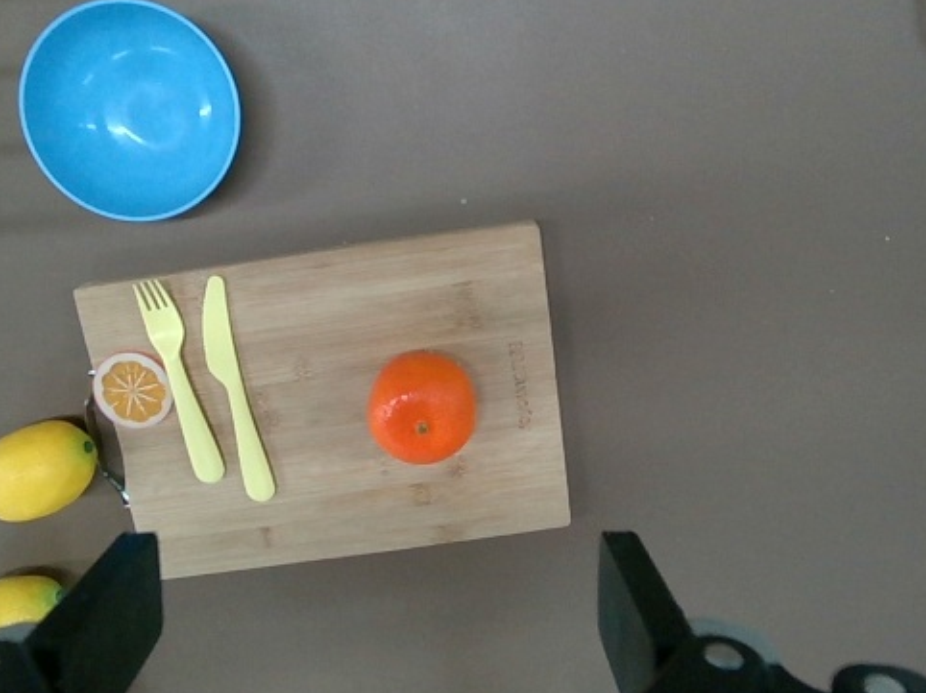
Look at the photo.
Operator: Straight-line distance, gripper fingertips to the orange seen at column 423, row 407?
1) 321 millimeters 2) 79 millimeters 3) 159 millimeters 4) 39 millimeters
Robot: 1
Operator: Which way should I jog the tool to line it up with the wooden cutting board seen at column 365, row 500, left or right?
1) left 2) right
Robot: 1
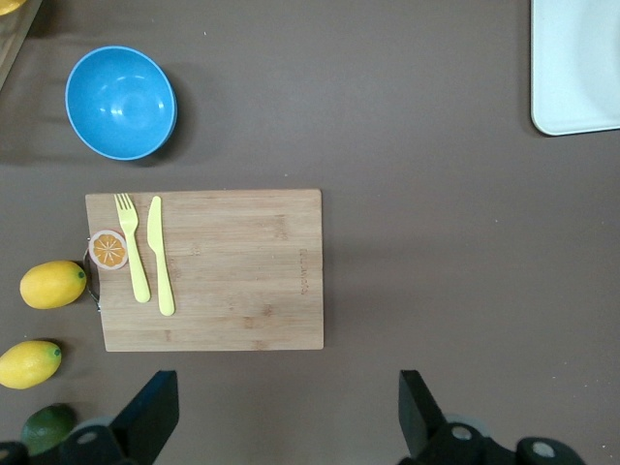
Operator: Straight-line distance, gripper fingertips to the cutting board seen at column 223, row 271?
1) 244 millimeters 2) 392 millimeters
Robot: 2
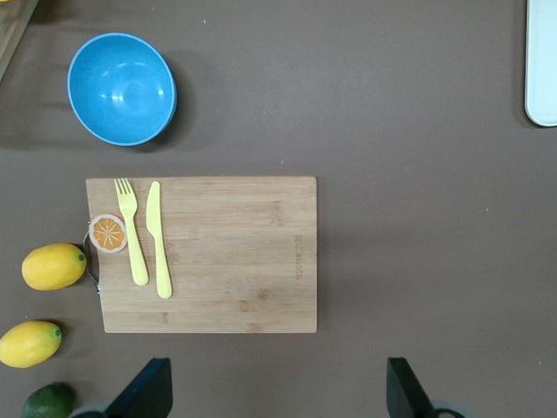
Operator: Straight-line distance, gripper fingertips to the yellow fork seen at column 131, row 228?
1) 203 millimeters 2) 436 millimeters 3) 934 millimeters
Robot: 2
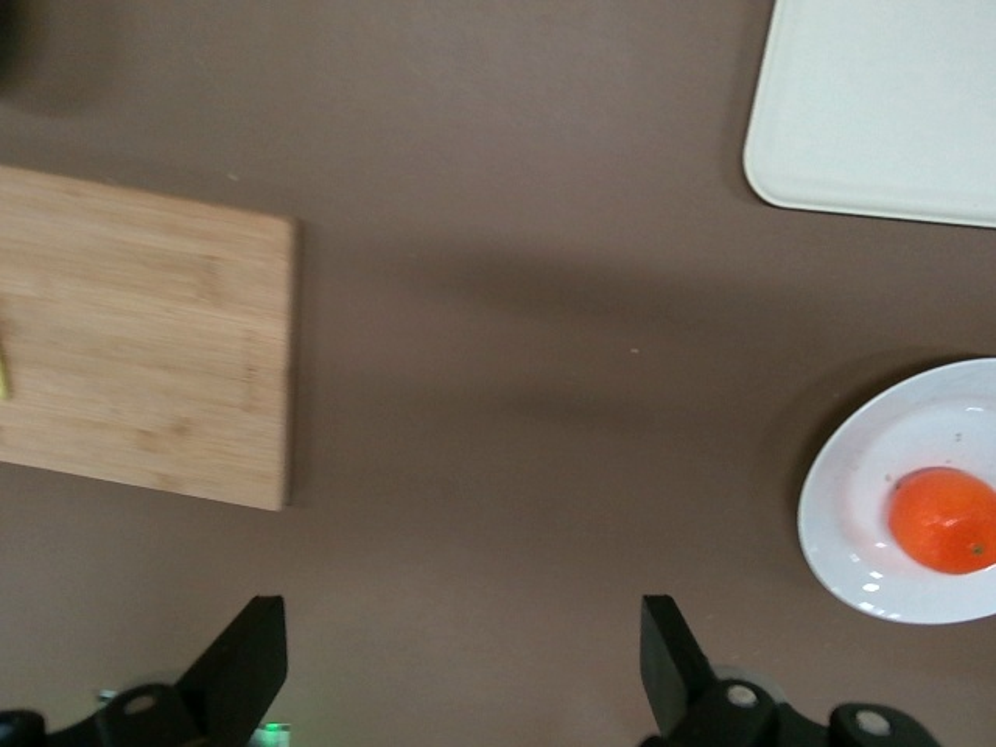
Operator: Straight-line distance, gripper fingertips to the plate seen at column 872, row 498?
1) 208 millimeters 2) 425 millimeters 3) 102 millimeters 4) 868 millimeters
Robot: 2
